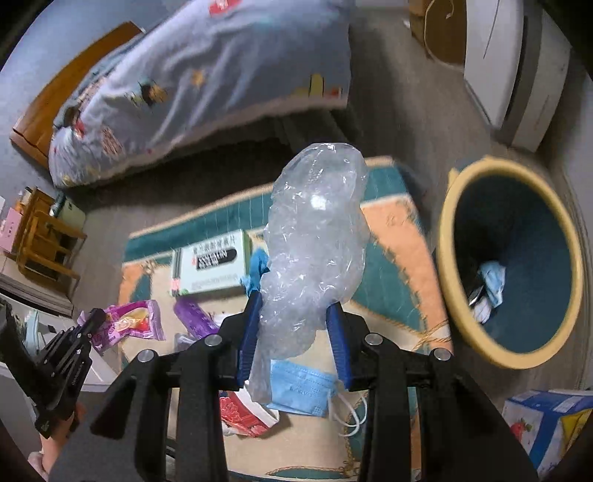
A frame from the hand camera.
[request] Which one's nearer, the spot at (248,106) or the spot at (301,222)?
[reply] The spot at (301,222).
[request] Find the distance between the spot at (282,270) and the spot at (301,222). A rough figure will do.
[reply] 23 mm.
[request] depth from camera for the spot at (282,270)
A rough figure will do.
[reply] 104 mm.
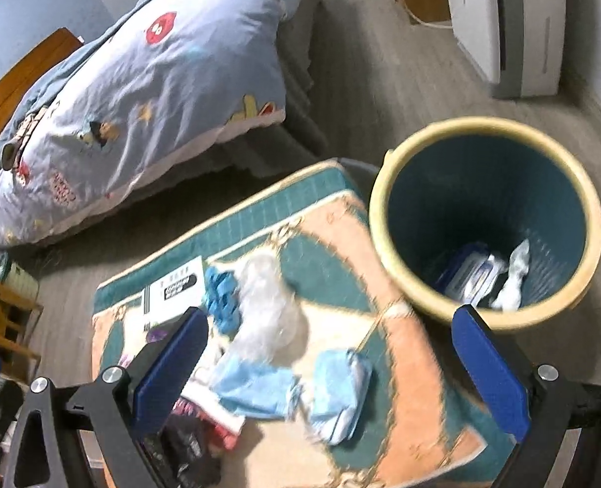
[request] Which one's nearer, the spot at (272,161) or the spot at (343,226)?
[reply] The spot at (343,226).
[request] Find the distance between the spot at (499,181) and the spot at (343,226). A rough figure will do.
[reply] 239 mm.
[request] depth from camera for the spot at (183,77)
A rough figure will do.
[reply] 407 mm.
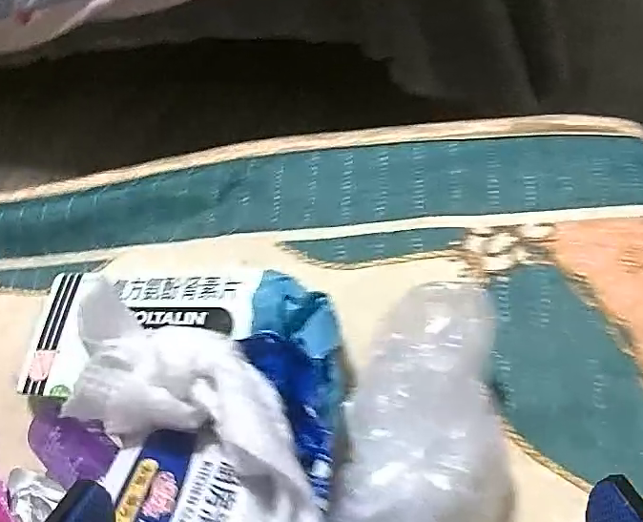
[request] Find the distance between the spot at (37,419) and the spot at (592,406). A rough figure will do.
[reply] 244 mm.
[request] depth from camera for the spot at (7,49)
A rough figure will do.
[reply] 640 mm.
